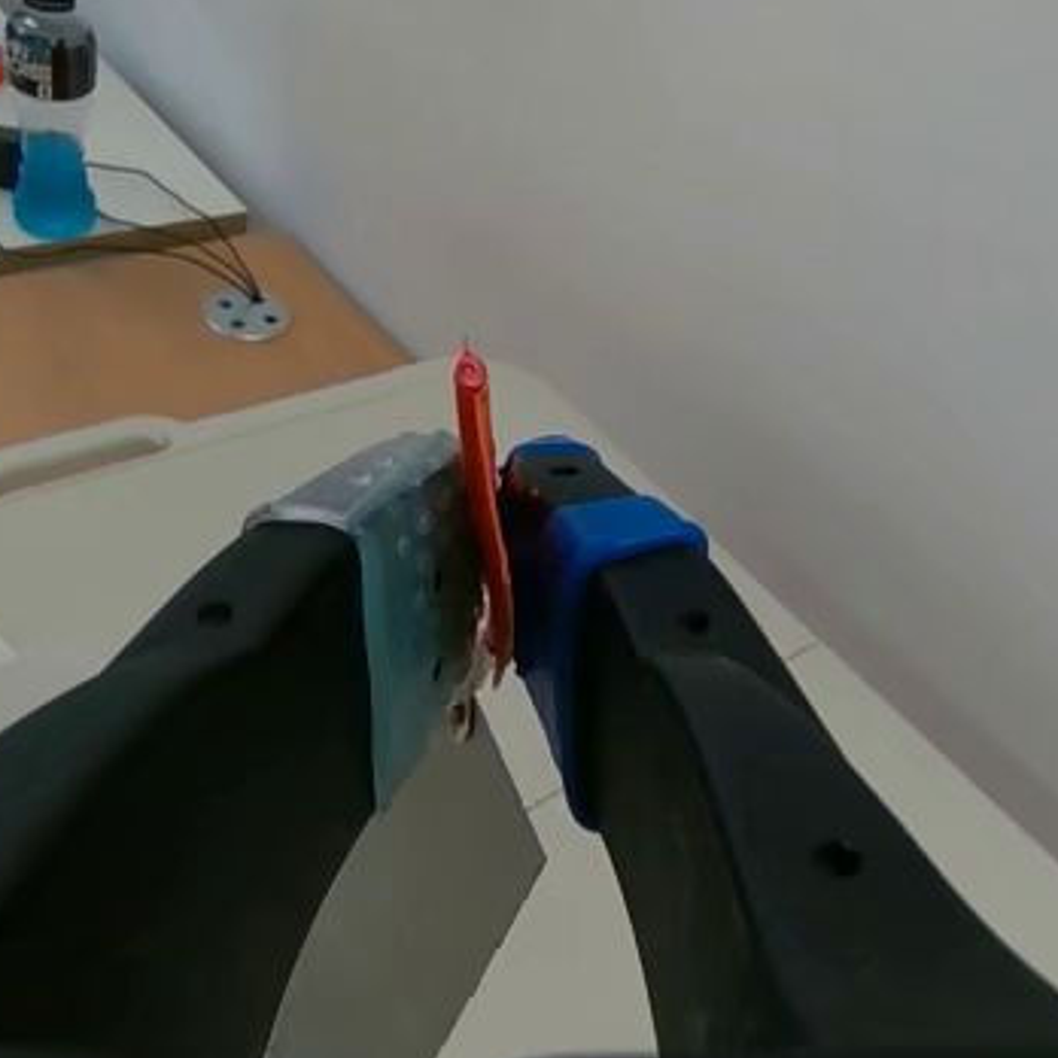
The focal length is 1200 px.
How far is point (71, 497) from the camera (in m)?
0.551
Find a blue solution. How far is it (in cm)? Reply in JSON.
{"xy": [50, 196], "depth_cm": 104.6}
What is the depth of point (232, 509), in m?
0.574
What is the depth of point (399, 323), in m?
1.067
